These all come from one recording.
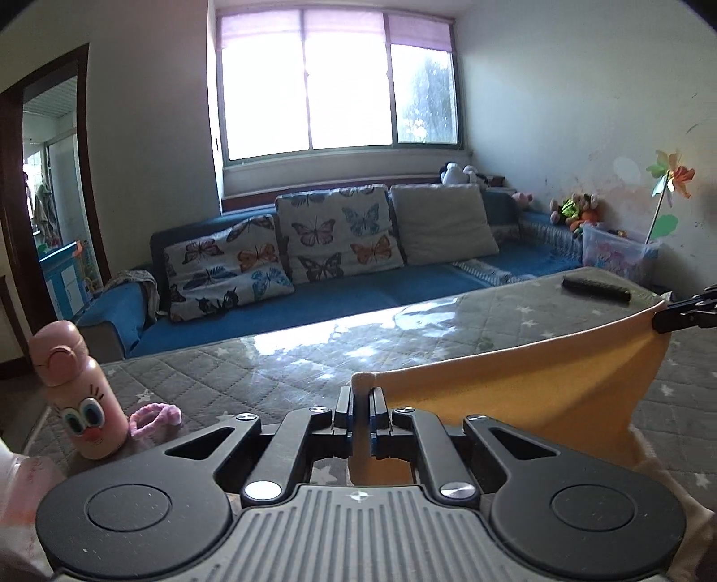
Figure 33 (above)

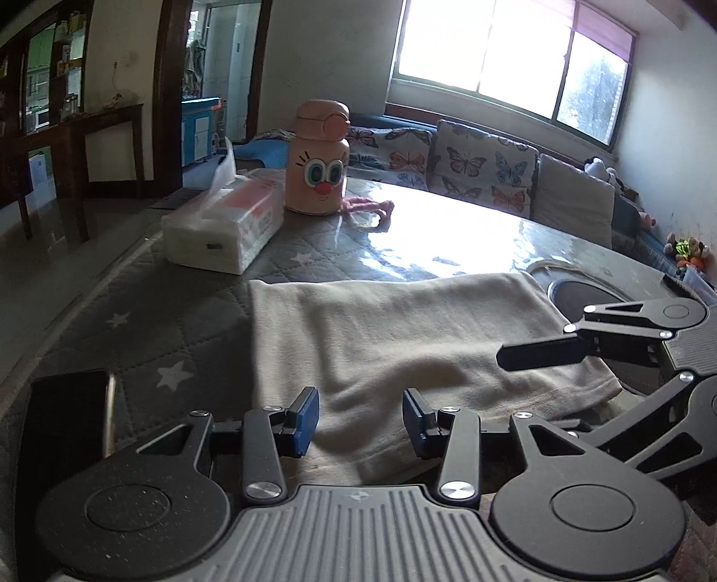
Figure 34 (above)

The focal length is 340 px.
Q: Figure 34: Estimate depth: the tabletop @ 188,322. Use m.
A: Its depth is about 0.23 m.
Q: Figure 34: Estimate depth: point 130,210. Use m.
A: Somewhere near 1.90 m.
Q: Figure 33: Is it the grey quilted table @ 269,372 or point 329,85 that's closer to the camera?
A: The nearer one is the grey quilted table @ 269,372.
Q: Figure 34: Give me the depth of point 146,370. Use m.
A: It's roughly 0.19 m from the lens.
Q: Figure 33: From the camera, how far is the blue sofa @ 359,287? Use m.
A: It's roughly 1.56 m from the lens.
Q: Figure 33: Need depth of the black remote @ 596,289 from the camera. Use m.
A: I'd estimate 0.56 m.
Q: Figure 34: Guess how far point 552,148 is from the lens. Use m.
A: I'd estimate 2.19 m.
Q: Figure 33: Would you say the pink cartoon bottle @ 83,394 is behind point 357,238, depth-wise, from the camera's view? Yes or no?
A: no
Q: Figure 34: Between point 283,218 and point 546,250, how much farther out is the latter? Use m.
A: Point 546,250 sits 0.09 m further back.
